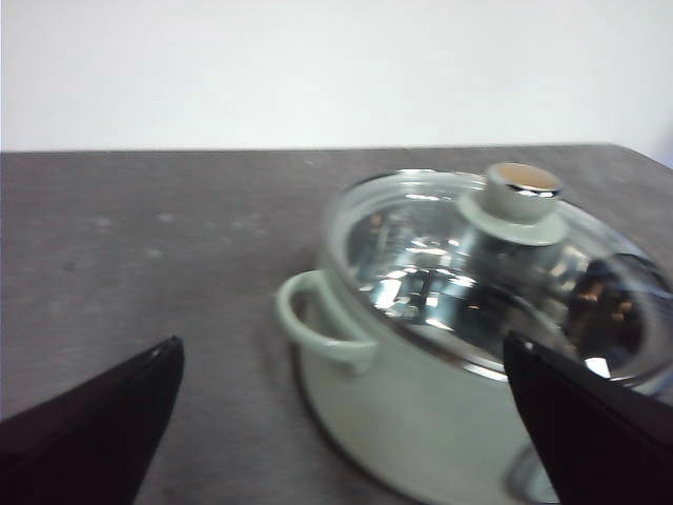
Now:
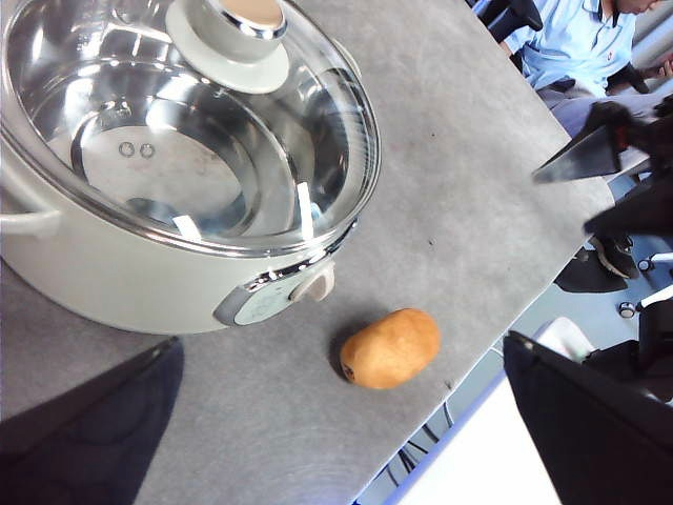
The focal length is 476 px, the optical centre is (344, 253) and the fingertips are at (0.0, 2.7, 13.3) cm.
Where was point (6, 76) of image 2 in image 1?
[347, 255]
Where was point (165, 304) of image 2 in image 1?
[456, 456]
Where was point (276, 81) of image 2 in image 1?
[552, 235]
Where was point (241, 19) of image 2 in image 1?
[522, 186]
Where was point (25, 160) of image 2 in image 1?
[355, 296]
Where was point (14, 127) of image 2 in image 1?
[349, 277]
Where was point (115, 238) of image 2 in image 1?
[420, 367]
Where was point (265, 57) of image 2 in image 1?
[543, 217]
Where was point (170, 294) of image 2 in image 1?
[463, 441]
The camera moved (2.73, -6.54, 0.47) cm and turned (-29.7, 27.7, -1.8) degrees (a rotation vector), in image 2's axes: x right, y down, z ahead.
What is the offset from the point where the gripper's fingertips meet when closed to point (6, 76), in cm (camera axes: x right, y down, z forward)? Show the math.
Match in image 1: (347, 255)
Lens distortion: small
Corrected for the turn = (347, 255) rotated by (29.7, -27.7, 1.8) degrees = (75, -46)
Shift in y = -46 − 76 = -122 px
Pixels from centre = -46 − 253 = -299 px
Depth = (focal length × move down − pixels from centre × move ahead) ÷ shift = (476 × (-6.54) − (-299) × 0.47) ÷ (-122) = (-3113.04 − (-140.53)) ÷ (-122) = -2972.51 ÷ (-122) = 24.4 cm
Right of the camera = (x − centre x) × depth ÷ focal length = (6 − 344) × 24.4 ÷ 476 = -17.3 cm
Down from the camera = (y − centre y) × depth ÷ focal length = (76 − 253) × 24.4 ÷ 476 = -9.1 cm
From the fingertips = (right, down, depth) − fingertips = (-17.3, -9.1, 24.4) − (0.0, 2.7, 13.3) = (-17.3, -11.8, 11.1) cm
Is that point where the fingertips would close? no
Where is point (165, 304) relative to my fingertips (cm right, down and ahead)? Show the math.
Match in image 1: (456, 456)
Lens distortion: small
Corrected for the turn = (456, 456) rotated by (29.7, -27.7, 1.8) degrees = (214, 193)
Shift in y = 193 − 304 = -111 px
Pixels from centre = 193 − 253 = -60 px
Depth = (focal length × move down − pixels from centre × move ahead) ÷ shift = (476 × (-6.54) − (-60) × 0.47) ÷ (-111) = (-3113.04 − (-28.2)) ÷ (-111) = -3084.84 ÷ (-111) = 27.8 cm
Right of the camera = (x − centre x) × depth ÷ focal length = (165 − 344) × 27.8 ÷ 476 = -10.5 cm
Down from the camera = (y − centre y) × depth ÷ focal length = (304 − 253) × 27.8 ÷ 476 = 3.0 cm
From the fingertips = (right, down, depth) − fingertips = (-10.5, 3.0, 27.8) − (0.0, 2.7, 13.3) = (-10.5, 0.3, 14.5) cm
Is that point where the fingertips would close? no
